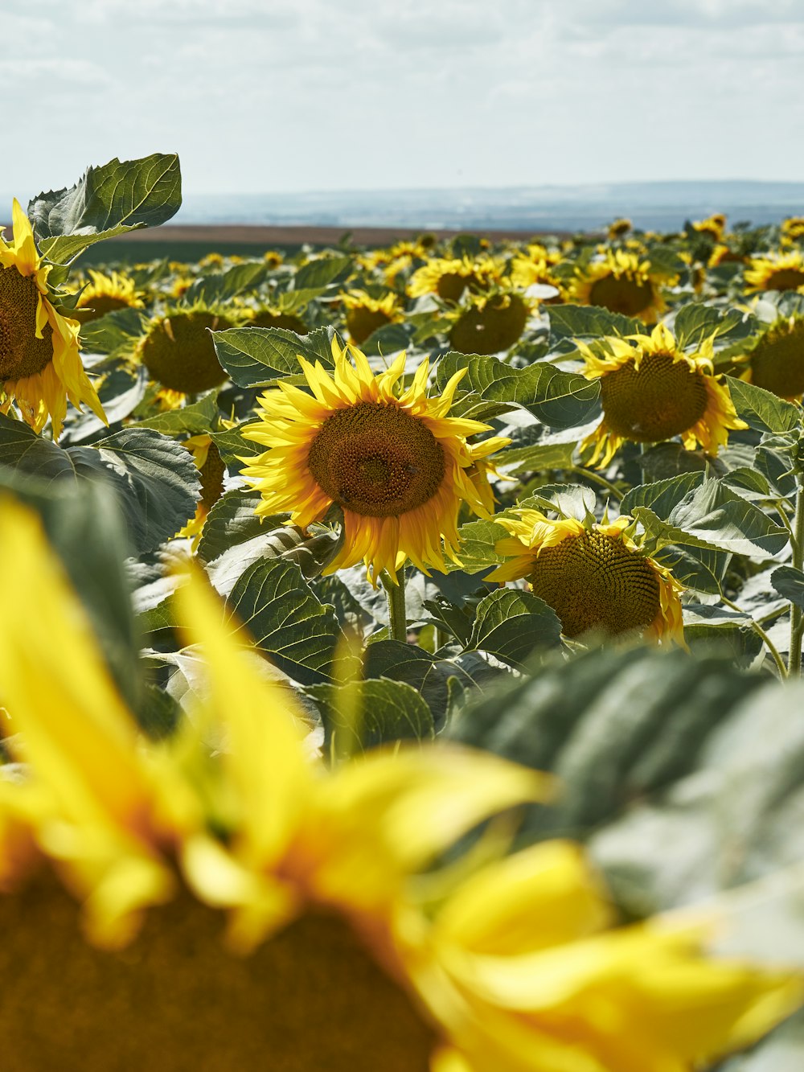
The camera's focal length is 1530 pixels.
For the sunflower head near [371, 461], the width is 0.8 ft.
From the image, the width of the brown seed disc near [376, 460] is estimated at 0.4 ft.
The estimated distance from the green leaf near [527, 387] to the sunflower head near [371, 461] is 0.6 ft.
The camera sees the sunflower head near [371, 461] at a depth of 5.0 ft.
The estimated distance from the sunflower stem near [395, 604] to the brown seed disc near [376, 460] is 0.5 ft.
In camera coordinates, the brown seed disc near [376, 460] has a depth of 5.0 ft.
